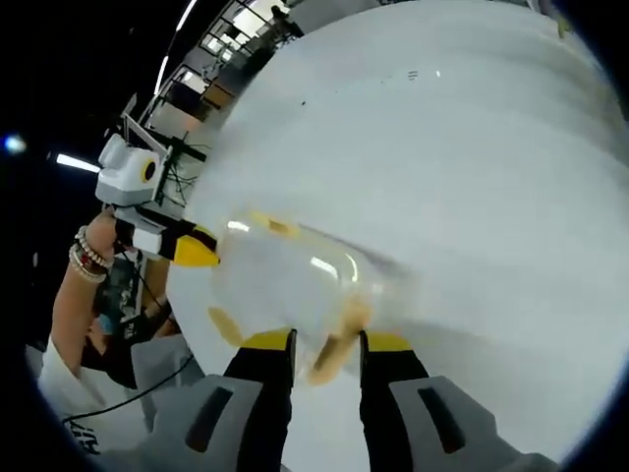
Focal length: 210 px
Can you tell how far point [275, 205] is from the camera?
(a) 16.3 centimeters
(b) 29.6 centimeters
b
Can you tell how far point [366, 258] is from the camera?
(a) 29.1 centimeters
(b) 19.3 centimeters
b
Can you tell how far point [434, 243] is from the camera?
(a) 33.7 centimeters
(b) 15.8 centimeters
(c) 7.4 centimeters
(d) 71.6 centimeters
b
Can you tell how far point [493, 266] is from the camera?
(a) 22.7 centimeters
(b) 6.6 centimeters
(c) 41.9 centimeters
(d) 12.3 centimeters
d
